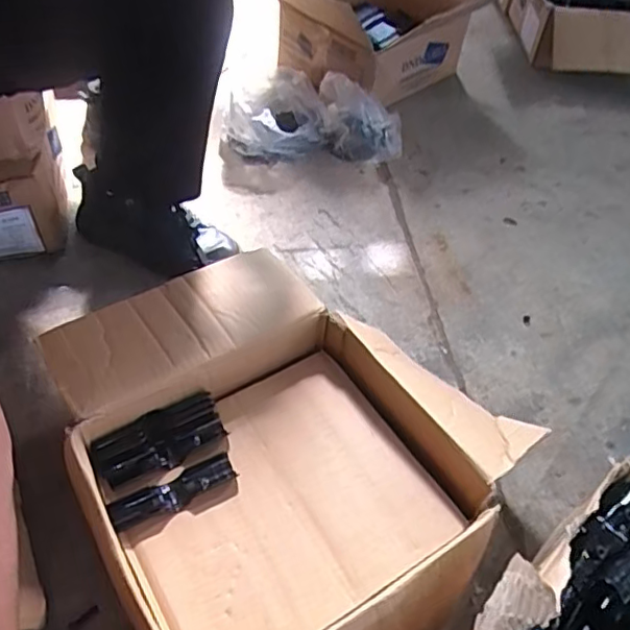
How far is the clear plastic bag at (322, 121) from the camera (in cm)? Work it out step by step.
Edge pixels: (223, 118), (400, 118)
True size ≈ 34.0 cm
Size in pixels = 400 - 223 = 177 px
Focal length ≈ 610 px
Distance = focal length * true size / size in pixels = 610 * 34.0 / 177 = 117.2 cm
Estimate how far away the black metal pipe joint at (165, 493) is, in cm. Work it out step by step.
Edge pixels: (111, 522), (233, 467)
True size ≈ 13.4 cm
Size in pixels = sqrt((233 - 111)^2 + (522 - 467)^2) = 134 px
Distance = focal length * true size / size in pixels = 610 * 13.4 / 134 = 61.0 cm
